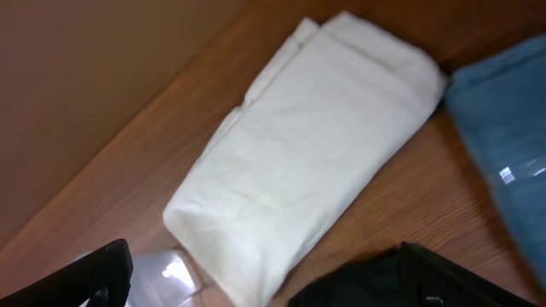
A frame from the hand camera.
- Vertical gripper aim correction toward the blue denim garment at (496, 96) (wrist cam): up
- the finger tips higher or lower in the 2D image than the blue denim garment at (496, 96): lower
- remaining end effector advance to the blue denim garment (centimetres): 18.2
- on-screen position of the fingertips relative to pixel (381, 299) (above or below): above
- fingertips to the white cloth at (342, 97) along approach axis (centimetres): 23.0
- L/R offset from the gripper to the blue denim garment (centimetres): right 20.8
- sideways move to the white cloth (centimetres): right 7.7
